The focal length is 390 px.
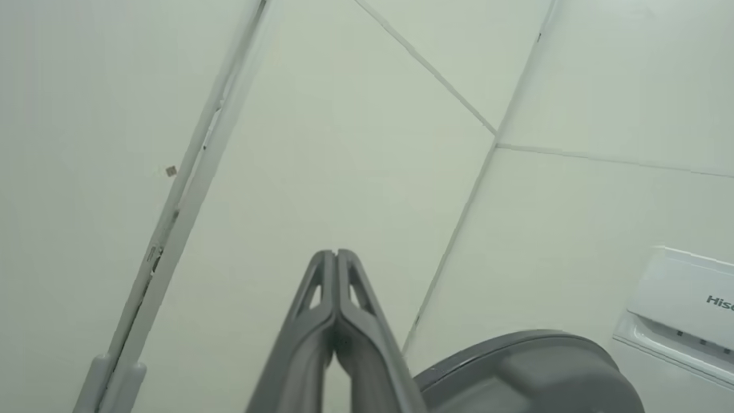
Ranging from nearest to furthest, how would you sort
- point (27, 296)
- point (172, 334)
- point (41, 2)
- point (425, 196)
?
point (41, 2), point (27, 296), point (172, 334), point (425, 196)

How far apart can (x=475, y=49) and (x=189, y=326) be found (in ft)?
3.257

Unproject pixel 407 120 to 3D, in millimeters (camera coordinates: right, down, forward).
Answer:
(104, -220, 1010)

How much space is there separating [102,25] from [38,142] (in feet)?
0.691

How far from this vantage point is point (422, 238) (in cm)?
118.4

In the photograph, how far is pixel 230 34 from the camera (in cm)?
68.3

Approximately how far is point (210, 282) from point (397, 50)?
0.680m

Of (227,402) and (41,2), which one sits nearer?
(41,2)

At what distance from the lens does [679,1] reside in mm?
1028

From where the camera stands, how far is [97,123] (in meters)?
0.599

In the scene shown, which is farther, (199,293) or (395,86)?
(395,86)

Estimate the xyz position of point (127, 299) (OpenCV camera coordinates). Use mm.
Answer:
(-464, 183, 717)

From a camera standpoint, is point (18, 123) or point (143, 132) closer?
point (18, 123)

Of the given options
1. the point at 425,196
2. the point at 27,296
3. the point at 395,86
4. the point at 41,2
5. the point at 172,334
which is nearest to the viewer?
the point at 41,2

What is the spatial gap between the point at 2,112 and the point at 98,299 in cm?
35.9

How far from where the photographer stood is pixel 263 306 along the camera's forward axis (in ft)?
2.995

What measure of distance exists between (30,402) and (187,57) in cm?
69.7

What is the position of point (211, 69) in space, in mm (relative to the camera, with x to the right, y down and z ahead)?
(-283, -250, 682)

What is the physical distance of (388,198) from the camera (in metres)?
1.049

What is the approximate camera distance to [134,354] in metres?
0.734

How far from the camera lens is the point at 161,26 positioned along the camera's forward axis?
612mm

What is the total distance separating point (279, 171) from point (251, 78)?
204 mm

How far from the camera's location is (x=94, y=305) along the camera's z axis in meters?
0.680
